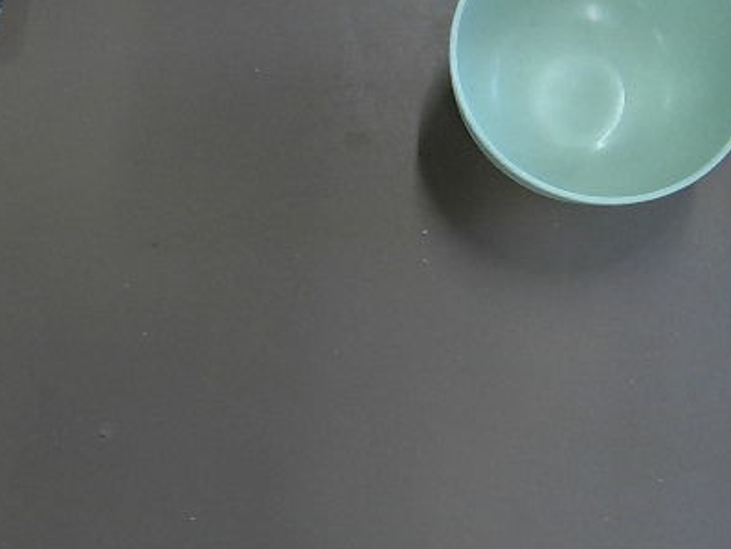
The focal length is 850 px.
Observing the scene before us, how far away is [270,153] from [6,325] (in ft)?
0.507

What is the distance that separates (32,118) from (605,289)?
0.297 metres

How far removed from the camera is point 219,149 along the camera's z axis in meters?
0.421

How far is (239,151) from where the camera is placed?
42.1cm

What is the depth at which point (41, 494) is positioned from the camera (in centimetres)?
39.5

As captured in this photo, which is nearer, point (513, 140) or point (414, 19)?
point (513, 140)

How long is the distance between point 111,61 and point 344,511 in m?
0.251

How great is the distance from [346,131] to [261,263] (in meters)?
0.079

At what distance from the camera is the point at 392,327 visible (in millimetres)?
412

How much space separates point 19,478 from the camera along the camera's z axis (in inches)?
15.58

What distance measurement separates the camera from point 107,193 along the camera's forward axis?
1.363 feet

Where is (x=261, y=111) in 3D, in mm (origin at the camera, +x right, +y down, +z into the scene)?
(-52, -82, 424)

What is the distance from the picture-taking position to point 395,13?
43.3 centimetres

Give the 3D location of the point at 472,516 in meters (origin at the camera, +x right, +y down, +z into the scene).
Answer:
(0.050, 0.113, 0.402)

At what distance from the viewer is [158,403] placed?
40.3 cm

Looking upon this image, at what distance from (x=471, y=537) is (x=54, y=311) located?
226 millimetres

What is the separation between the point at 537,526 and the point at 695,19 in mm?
245

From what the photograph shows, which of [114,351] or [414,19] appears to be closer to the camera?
[114,351]

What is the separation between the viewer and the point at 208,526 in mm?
396

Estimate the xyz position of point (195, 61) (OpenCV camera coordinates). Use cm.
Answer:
(-8.7, -10.9, 42.6)
